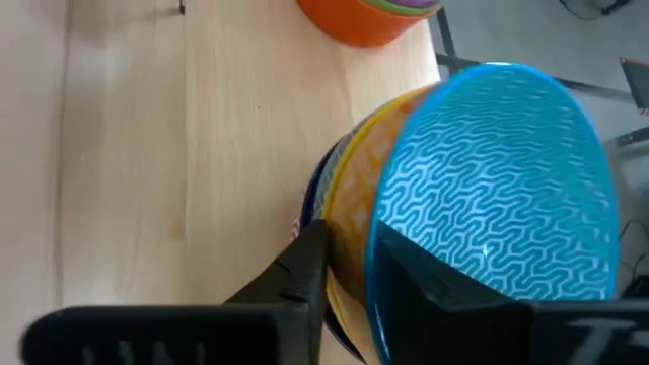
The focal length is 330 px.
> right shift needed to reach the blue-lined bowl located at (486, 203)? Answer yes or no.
yes
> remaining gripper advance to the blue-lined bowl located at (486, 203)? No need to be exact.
Looks like 4 cm.
